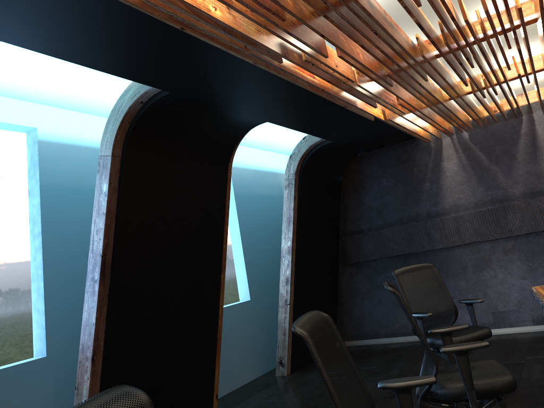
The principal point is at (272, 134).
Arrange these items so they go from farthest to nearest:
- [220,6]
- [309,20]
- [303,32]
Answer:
[303,32] → [309,20] → [220,6]

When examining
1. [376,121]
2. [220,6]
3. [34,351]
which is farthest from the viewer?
[376,121]

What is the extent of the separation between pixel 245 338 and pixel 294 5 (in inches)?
212

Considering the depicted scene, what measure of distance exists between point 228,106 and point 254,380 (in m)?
4.24

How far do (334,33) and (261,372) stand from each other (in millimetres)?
5448

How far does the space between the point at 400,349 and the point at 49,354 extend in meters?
4.77

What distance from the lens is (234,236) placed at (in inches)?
291

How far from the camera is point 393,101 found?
5152 mm

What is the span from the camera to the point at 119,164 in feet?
13.7

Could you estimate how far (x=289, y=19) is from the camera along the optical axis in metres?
3.10

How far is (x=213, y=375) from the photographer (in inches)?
202

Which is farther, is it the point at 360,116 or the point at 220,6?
the point at 360,116

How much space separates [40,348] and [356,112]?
3888 millimetres

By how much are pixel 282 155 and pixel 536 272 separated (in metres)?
4.69

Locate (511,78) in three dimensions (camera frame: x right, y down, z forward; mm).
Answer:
(2835, -653, 5506)

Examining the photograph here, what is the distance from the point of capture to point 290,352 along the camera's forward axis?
660 cm

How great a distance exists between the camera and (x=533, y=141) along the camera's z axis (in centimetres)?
674

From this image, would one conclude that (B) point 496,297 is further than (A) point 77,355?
Yes

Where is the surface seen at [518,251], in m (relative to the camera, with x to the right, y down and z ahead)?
(3.52, 1.67, 6.65)

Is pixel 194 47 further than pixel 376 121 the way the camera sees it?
No

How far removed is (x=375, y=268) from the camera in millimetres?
7699

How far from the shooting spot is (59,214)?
4.82 metres

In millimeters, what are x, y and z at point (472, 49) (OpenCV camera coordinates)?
(1682, -708, 3907)
